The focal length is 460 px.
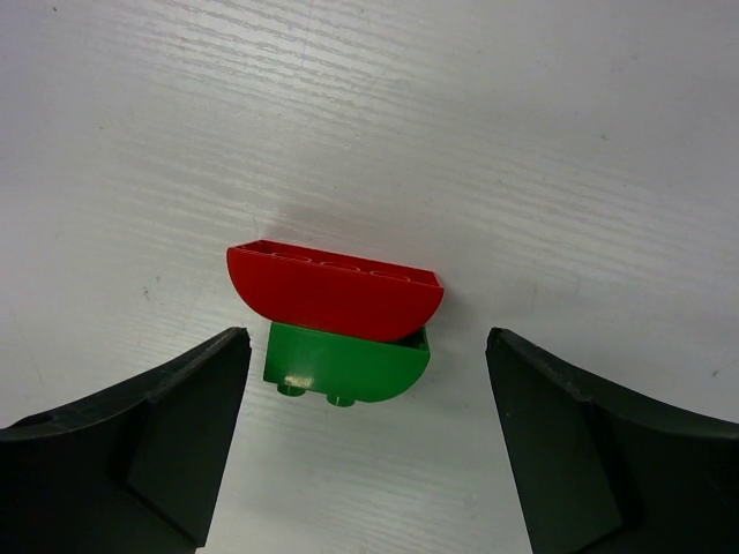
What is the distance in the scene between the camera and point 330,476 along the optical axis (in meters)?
0.173

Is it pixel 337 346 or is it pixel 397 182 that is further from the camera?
pixel 397 182

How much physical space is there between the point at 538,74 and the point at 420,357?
0.321 ft

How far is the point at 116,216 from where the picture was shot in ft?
0.534

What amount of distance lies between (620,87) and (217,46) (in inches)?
5.21

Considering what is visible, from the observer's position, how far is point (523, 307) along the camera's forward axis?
15.7 centimetres

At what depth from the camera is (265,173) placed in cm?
15.6

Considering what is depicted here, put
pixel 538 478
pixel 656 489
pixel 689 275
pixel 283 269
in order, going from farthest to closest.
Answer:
1. pixel 689 275
2. pixel 283 269
3. pixel 538 478
4. pixel 656 489

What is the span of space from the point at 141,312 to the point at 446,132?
0.127 meters

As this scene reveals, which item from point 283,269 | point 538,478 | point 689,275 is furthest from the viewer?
point 689,275

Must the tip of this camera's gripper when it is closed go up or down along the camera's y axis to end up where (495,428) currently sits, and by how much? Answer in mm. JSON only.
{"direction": "down", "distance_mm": 35}

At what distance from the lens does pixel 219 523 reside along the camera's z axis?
0.590 ft

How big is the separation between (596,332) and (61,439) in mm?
154

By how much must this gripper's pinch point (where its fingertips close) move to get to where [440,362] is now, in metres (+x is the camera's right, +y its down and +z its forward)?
(0.027, 0.011, 0.013)

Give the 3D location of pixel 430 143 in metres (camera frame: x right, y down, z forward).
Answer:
(0.021, -0.044, 0.151)

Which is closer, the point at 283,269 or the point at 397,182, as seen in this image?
the point at 283,269

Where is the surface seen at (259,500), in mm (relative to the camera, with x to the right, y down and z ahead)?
(-42, 88, 177)

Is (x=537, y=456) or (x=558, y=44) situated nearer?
(x=537, y=456)

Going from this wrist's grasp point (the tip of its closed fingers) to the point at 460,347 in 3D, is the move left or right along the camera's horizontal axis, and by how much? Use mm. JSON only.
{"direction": "right", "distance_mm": 33}

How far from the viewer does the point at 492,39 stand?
144 mm

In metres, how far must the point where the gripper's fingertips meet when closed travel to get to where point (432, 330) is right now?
0.026

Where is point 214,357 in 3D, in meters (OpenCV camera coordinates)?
(-0.040, 0.022, 0.121)

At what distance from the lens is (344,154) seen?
0.154 meters

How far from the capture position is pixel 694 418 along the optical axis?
0.245 ft

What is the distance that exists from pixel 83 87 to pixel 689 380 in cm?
23.4

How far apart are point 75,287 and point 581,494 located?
0.175 meters

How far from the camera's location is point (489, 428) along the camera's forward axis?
165 mm
